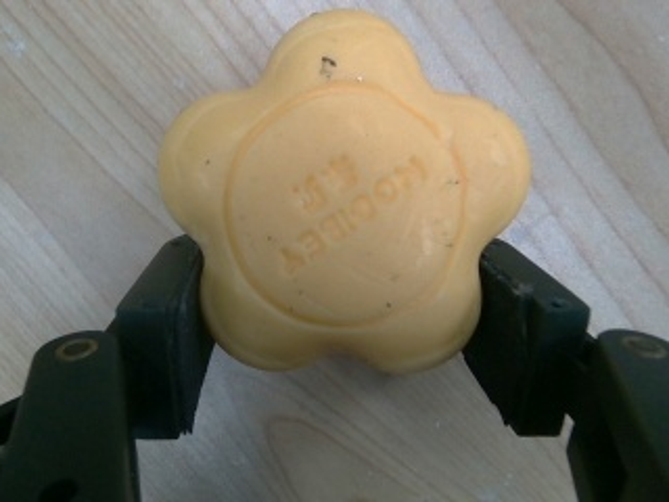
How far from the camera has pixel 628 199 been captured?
108 millimetres

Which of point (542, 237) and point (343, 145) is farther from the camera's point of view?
point (542, 237)

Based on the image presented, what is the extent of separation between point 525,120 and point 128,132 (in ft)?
0.30

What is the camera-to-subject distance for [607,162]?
4.22 inches

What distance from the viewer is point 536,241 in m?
0.11

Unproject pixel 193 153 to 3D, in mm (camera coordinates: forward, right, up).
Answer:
(71, -22, 15)

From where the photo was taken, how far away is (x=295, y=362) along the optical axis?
77 millimetres

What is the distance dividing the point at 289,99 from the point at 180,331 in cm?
3.9

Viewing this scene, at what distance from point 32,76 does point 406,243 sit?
0.10 meters

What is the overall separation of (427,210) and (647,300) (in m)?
0.07

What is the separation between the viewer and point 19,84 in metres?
0.10

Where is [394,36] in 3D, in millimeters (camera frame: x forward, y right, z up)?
(71, 9, 34)

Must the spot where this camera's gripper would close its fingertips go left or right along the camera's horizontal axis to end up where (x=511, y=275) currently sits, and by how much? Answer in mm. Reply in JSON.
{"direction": "right", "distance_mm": 28}

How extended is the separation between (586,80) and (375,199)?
7.0 cm

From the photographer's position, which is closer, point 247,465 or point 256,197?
point 256,197

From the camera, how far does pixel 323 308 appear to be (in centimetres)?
7.2

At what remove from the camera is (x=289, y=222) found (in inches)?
2.72

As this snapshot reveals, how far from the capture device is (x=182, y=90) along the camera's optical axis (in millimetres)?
103

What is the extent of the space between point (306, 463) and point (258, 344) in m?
0.06

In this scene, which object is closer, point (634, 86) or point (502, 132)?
point (502, 132)

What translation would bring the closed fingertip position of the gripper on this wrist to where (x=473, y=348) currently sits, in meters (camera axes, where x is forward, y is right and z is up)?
(-0.023, 0.025, -0.012)

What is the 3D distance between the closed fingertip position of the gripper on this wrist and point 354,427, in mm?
38

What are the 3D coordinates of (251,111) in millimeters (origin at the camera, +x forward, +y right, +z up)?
(70, -13, 22)

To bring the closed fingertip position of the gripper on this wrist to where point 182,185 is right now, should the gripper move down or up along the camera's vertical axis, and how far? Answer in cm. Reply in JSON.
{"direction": "up", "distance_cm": 1.7}

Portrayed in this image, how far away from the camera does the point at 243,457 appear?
0.373 ft
